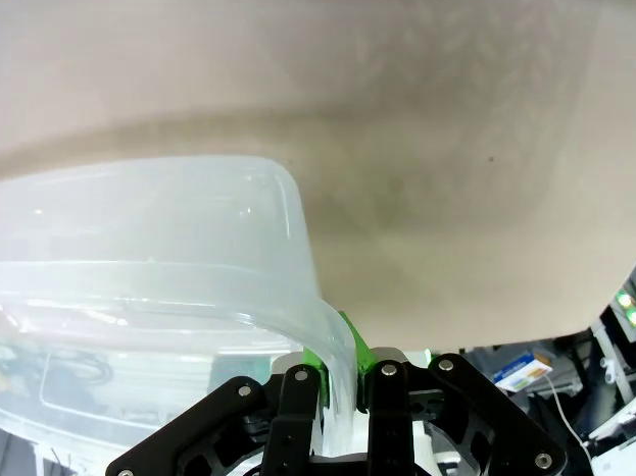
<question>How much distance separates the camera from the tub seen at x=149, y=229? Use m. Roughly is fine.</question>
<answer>0.18</answer>
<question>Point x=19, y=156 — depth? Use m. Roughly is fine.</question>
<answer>0.16</answer>
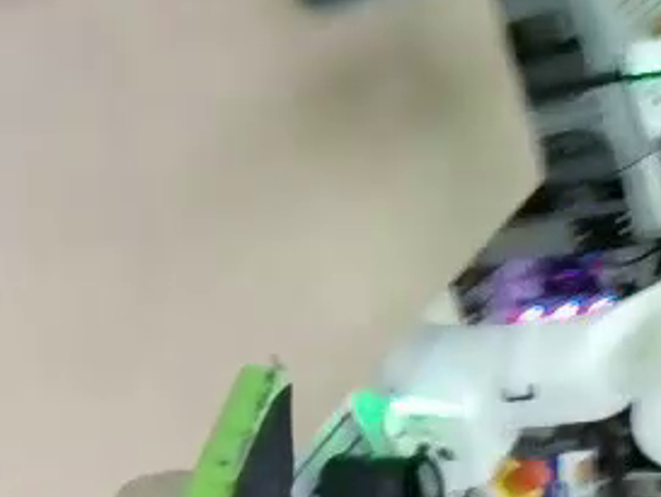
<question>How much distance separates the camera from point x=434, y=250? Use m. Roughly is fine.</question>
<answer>0.81</answer>
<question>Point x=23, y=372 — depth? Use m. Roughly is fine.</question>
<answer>0.47</answer>
